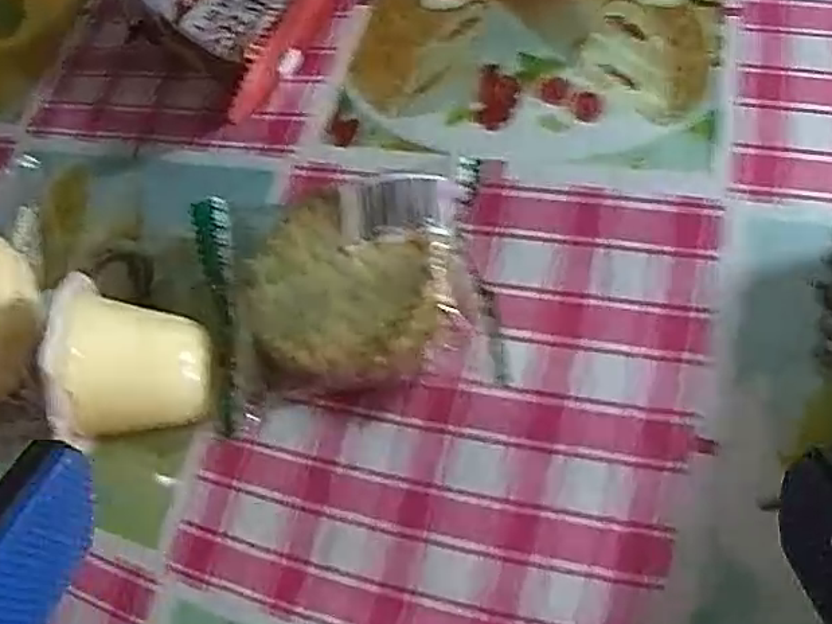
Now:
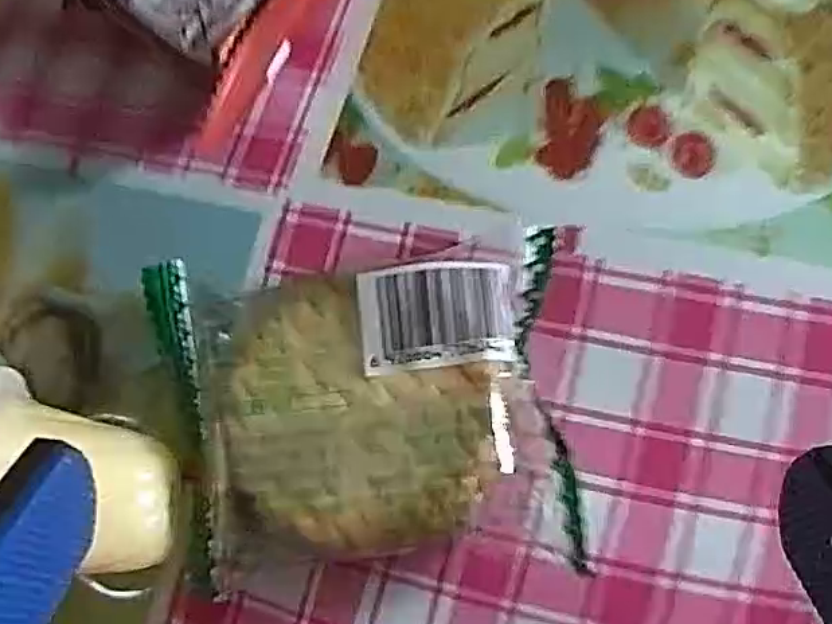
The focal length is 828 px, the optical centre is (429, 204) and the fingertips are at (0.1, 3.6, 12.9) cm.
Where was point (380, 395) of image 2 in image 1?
[355, 263]
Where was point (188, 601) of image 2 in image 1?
[212, 453]
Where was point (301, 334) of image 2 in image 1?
[302, 228]
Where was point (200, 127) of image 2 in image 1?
[231, 114]
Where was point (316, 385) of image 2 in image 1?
[312, 260]
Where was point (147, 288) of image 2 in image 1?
[194, 219]
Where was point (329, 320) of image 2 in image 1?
[321, 218]
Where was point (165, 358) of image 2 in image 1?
[205, 271]
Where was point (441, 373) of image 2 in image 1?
[398, 244]
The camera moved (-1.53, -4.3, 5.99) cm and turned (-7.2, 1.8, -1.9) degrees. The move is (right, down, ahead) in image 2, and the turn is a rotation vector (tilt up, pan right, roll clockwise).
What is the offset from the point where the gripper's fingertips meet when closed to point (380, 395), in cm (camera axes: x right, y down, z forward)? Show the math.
Same point in image 1: (355, 263)
Lens distortion: small
Without the rotation = (355, 263) rotated by (7.2, -1.8, 1.9) degrees = (329, 156)
Parallax in y = 156 - 395 = -239 px
Pixels from centre = 156 - 204 = -48 px
Depth = (focal length * move down - pixels from centre * move ahead) / parallax = (828 * (-4.3) - (-48) * 5.99) / (-239) = (-3560.4 - (-287.52)) / (-239) = -3272.88 / (-239) = 13.7 cm
Right of the camera = (x - centre x) * depth / focal length = (380 - 429) * 13.7 / 828 = -0.8 cm
Down from the camera = (y - centre y) * depth / focal length = (395 - 204) * 13.7 / 828 = 3.2 cm
From the fingertips = (right, down, depth) - fingertips = (-0.8, 3.2, 13.7) - (0.1, 3.6, 12.9) = (-0.9, -0.4, 0.8) cm
Between the fingers? maybe
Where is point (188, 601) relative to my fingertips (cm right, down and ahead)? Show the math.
Same point in image 1: (212, 453)
Lens distortion: too large to triangulate
Depth by eye ≈ 15.0 cm
Right of the camera ≈ -4.9 cm
Down from the camera ≈ 8.1 cm
From the fingertips = (right, down, depth) - fingertips = (-4.9, 8.1, 15.0) - (0.1, 3.6, 12.9) = (-5.0, 4.5, 2.1) cm
Between the fingers? no
